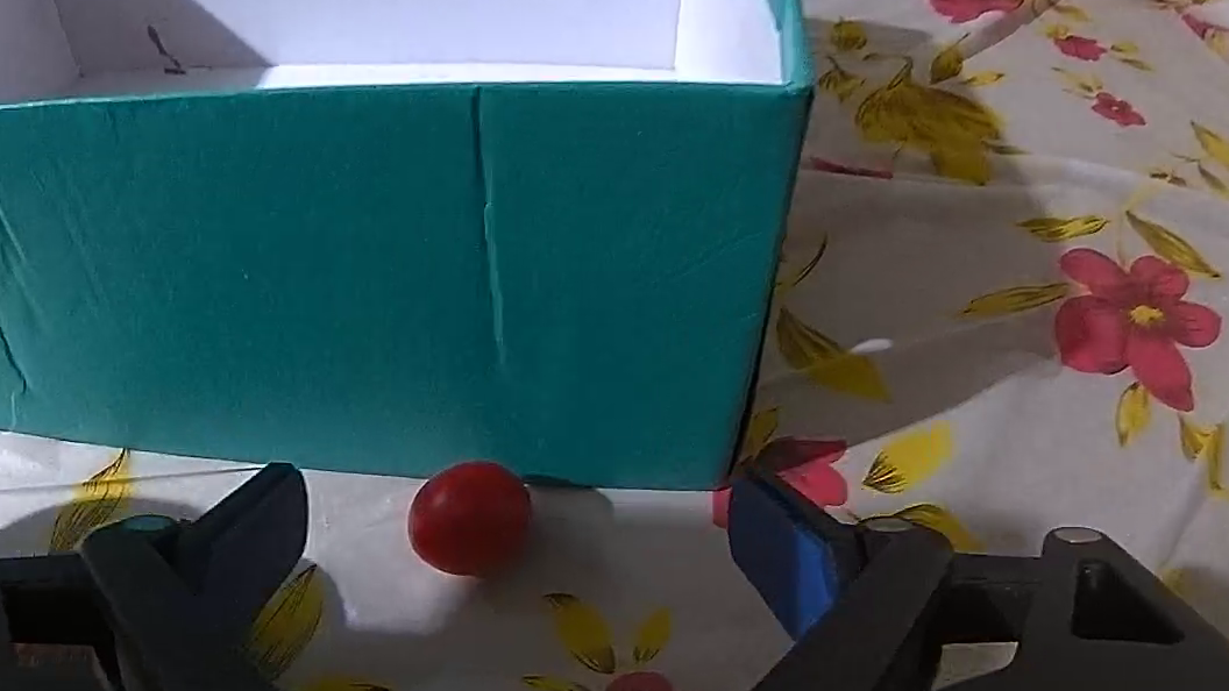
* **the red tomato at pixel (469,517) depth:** 18.0 centimetres
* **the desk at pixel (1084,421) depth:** 20.7 centimetres
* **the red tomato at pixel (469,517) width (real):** 2.6 centimetres
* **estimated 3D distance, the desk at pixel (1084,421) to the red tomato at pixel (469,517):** 17.5 centimetres
